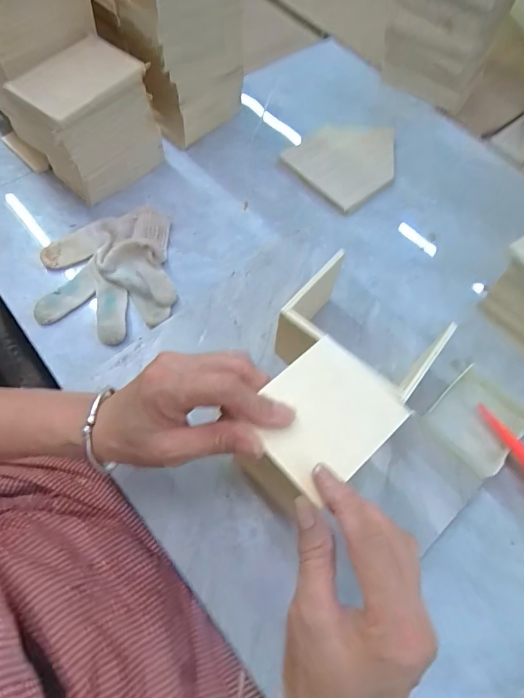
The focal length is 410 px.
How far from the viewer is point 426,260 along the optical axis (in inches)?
18.34

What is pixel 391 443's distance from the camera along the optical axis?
35.6 cm

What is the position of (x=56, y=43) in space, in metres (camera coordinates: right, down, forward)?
(-0.200, -0.296, 0.398)

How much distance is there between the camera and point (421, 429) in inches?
14.15

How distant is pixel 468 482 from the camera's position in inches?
13.60

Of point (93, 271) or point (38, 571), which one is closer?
point (38, 571)

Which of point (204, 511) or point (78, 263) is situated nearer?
point (204, 511)

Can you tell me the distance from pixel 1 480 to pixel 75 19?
46.1 centimetres

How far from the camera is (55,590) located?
0.296m

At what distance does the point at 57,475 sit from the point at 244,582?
0.651 ft

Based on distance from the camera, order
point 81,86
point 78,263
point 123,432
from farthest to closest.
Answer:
point 78,263
point 81,86
point 123,432

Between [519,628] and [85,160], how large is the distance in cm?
56.3

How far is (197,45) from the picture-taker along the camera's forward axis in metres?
0.439

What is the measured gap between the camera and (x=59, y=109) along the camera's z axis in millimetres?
367

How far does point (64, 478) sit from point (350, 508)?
0.936 ft

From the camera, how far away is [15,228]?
0.451 metres

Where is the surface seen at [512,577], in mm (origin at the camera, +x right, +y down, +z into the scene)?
(197, 180, 324)

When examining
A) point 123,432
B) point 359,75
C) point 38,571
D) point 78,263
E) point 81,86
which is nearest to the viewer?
point 123,432

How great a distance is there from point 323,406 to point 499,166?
483 millimetres

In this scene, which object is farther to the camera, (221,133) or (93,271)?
(221,133)

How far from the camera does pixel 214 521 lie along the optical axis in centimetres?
32.8

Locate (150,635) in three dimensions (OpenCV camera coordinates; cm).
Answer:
(-8.6, 22.1, 31.7)
